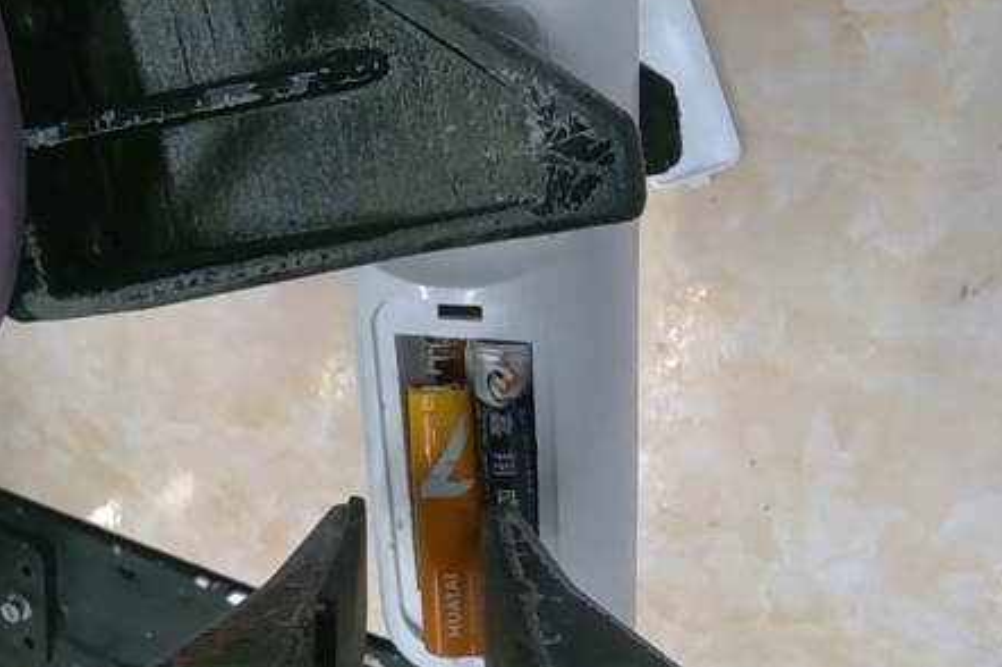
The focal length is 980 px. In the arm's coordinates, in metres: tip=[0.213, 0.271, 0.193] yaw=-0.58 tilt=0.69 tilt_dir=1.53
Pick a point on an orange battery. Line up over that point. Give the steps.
Orange battery: pixel (445, 477)
Where the gripper would land: (430, 511)
Gap right in the image ≈ 0.003 m
Gap up in the image ≈ 0.005 m
Image right, in the arm's axes = (cos(yaw), sin(yaw)) = (cos(-0.58), sin(-0.58)) = (0.836, -0.548)
Image up, in the arm's axes = (-sin(yaw), cos(yaw)) = (0.548, 0.836)
Move = gap right * image right + gap up * image up = 0.003 * (0.836, -0.548) + 0.005 * (0.548, 0.836) = (0.005, 0.003) m
New position = tip + move = (0.213, 0.271) + (0.005, 0.003) = (0.218, 0.274) m
Length of the move = sqrt(0.005^2 + 0.003^2) = 0.006 m
Lined up already (within 0.02 m)? 0.006 < 0.02, so yes
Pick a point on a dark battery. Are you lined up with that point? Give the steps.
Dark battery: pixel (499, 359)
Where the gripper would land: (430, 511)
Gap right in the image ≈ 0.010 m
Gap up in the image ≈ 0.025 m
Image right, in the arm's axes = (cos(yaw), sin(yaw)) = (cos(-0.58), sin(-0.58)) = (0.836, -0.548)
Image up, in the arm's axes = (-sin(yaw), cos(yaw)) = (0.548, 0.836)
Move = gap right * image right + gap up * image up = 0.010 * (0.836, -0.548) + 0.025 * (0.548, 0.836) = (0.022, 0.015) m
New position = tip + move = (0.213, 0.271) + (0.022, 0.015) = (0.235, 0.286) m
Length of the move = sqrt(0.022^2 + 0.015^2) = 0.027 m
Lined up (within 0.02 m)? 0.027 >= 0.02, so no
